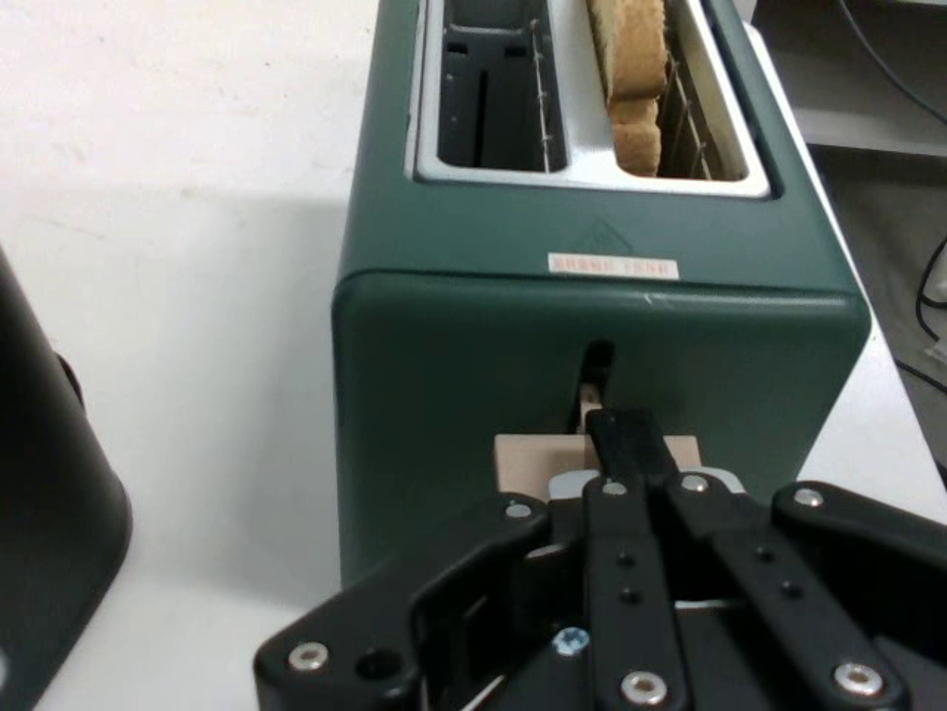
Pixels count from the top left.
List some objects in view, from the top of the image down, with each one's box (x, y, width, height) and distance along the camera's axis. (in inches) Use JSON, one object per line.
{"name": "bread slice", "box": [587, 0, 80, 107], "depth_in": 9.6}
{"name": "green toaster", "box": [333, 0, 537, 582], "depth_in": 8.3}
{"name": "bread slice", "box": [610, 99, 51, 77], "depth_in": 10.0}
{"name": "black plastic object", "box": [0, 255, 130, 456], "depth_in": 11.0}

